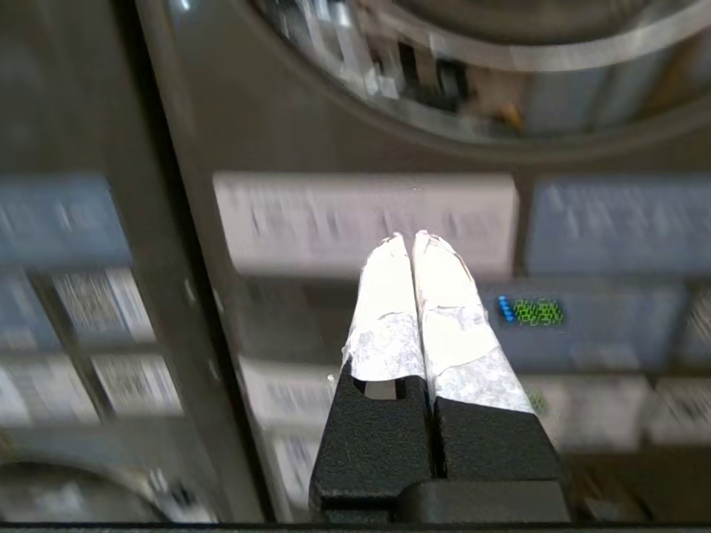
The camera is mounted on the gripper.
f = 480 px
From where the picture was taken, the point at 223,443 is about 0.757 m away.
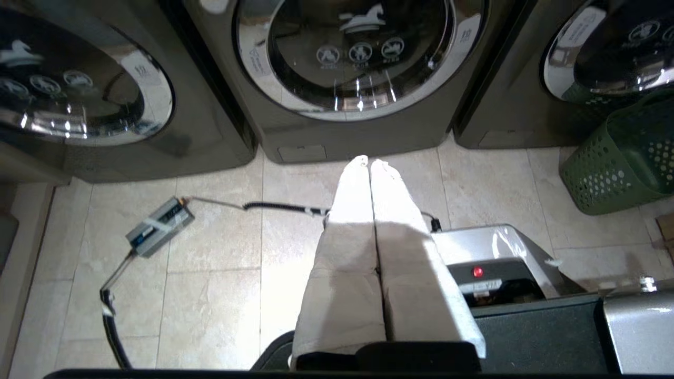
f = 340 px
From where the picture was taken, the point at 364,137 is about 1.152 m away.
